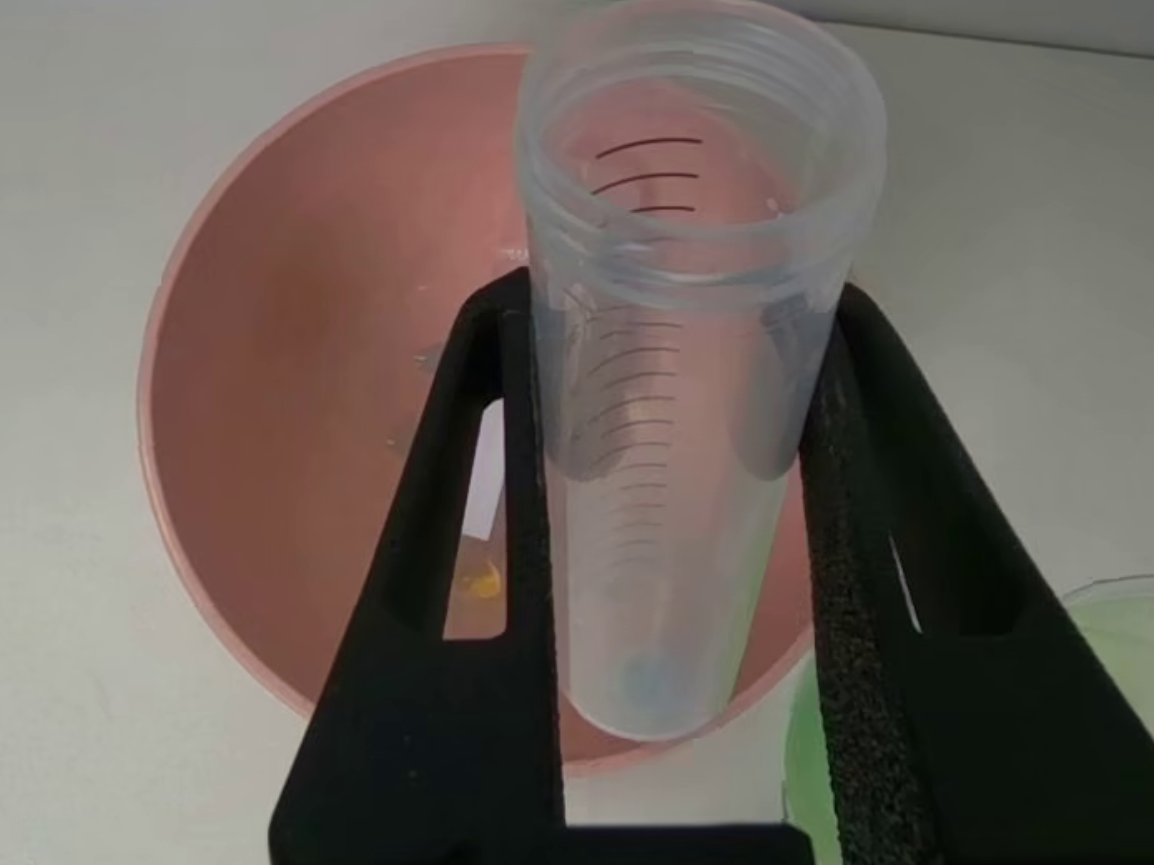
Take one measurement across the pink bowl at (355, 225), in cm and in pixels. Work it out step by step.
True size ≈ 12.1 cm
Edge pixels: (189, 591), (445, 50)
Apparent size = √((445 − 189)² + (591 − 50)²) = 599 px
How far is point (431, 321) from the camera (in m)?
0.281
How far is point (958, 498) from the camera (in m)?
0.091
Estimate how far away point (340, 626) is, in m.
0.228
